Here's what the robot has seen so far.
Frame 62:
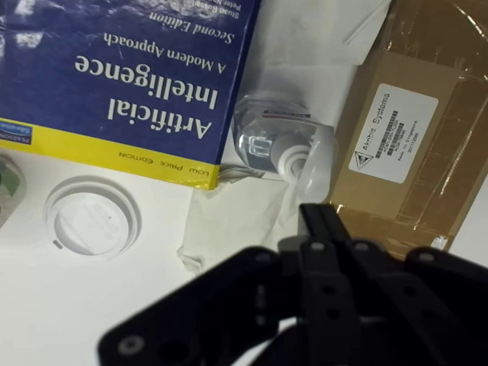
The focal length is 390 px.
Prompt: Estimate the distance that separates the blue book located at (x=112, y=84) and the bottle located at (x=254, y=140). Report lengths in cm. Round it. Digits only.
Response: 12

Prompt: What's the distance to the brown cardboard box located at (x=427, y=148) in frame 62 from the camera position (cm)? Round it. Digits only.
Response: 34

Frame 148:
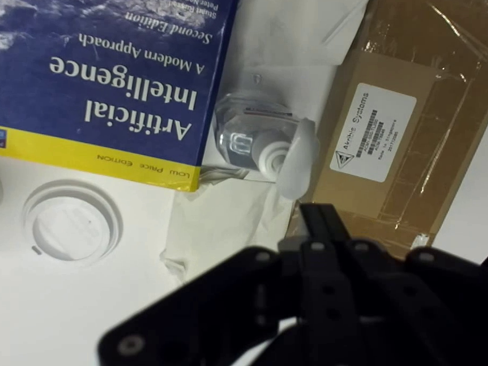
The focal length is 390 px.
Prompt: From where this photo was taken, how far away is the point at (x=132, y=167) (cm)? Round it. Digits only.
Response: 33

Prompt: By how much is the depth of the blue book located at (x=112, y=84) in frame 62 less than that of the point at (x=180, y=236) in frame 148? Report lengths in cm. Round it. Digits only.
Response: 9

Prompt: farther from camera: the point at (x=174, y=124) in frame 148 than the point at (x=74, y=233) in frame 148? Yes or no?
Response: No

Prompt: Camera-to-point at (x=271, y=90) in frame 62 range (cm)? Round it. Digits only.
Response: 36

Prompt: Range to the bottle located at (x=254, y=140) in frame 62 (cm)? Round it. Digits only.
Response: 28

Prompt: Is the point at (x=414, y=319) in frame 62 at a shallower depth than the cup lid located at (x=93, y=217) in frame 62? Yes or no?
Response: Yes

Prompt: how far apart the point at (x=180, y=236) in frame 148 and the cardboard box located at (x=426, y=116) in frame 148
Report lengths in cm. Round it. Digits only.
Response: 25

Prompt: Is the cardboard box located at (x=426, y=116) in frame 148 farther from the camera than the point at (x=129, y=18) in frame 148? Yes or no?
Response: Yes

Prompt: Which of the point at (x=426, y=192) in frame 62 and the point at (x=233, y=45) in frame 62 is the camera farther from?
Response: point at (x=426, y=192) in frame 62

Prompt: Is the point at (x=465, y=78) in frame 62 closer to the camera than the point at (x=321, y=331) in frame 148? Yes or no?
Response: No

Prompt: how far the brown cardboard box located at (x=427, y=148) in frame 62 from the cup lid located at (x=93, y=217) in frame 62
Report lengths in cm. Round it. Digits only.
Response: 31

